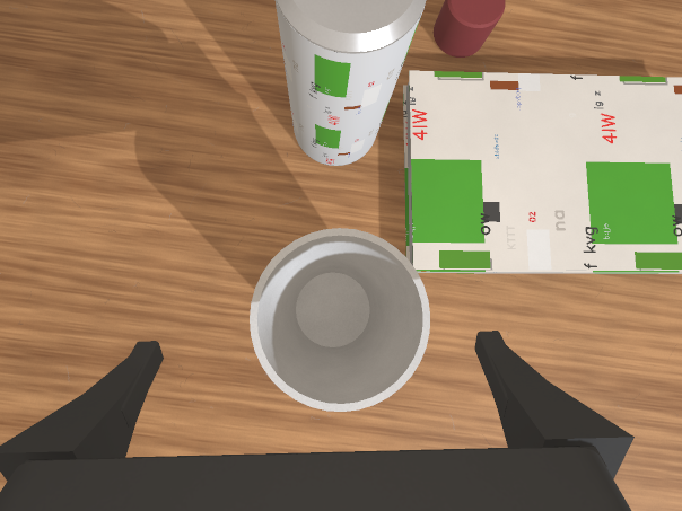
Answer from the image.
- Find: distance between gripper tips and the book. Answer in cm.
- 18.9 cm.
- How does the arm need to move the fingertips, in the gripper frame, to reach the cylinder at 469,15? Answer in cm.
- 8.5 cm to the right, 9.6 cm up and 17.3 cm forward.
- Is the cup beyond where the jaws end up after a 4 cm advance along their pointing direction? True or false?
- True.
